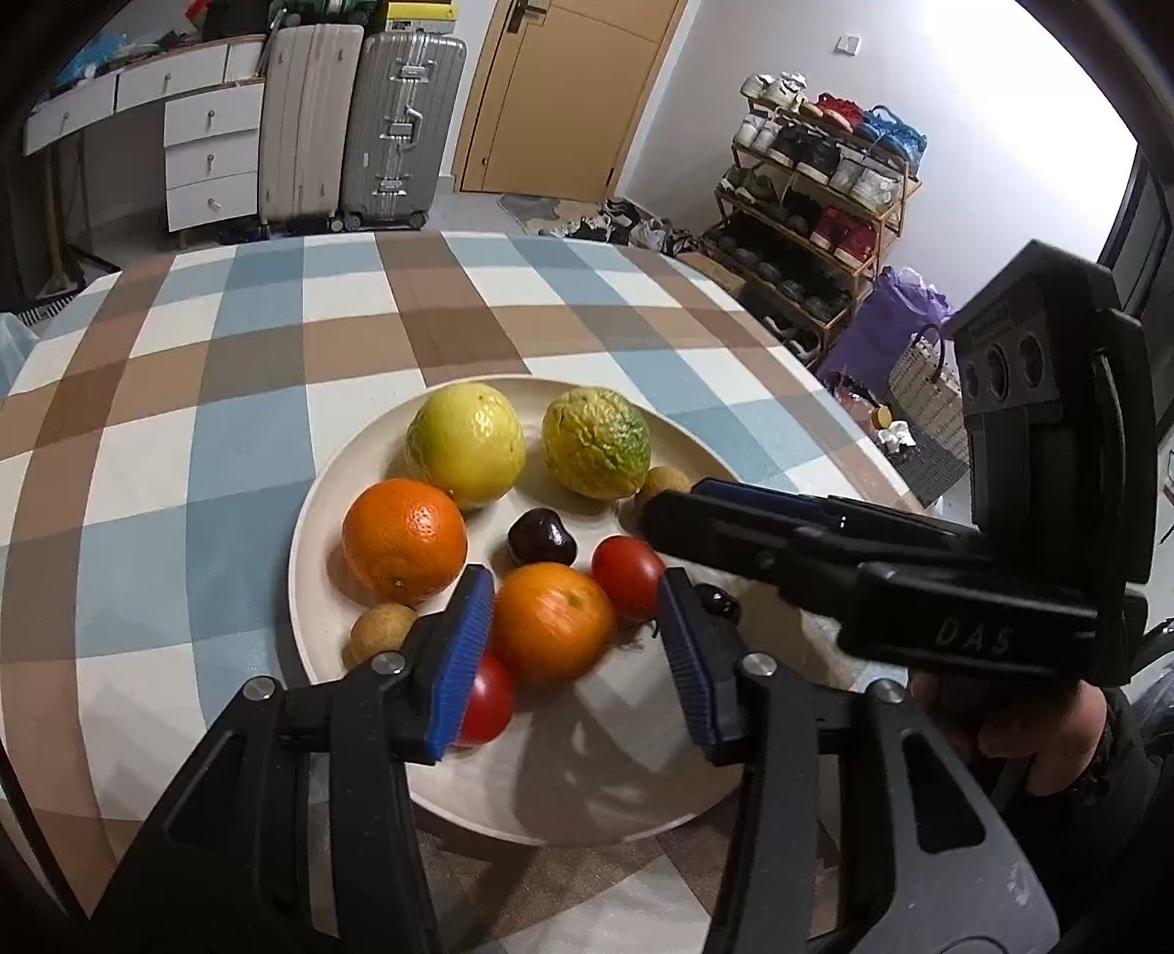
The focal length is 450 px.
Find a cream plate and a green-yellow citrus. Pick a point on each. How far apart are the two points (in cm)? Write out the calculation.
Cream plate: at (588, 793), depth ≈ 11.8 cm
Green-yellow citrus: at (596, 442), depth ≈ 17.9 cm
Gap across the image ≈ 11.6 cm
Depth gap = 17.9 − 11.8 = 6.1 cm
Distance = √(gap across the image² + depth gap²) = √(11.6² + 6.1²) = 13.1 cm
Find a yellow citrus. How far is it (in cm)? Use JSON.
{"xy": [467, 445], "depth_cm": 15.4}
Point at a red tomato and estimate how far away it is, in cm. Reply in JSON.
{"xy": [628, 577], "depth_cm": 15.0}
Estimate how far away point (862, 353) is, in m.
1.190
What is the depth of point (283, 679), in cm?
11.7
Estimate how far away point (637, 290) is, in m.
0.402
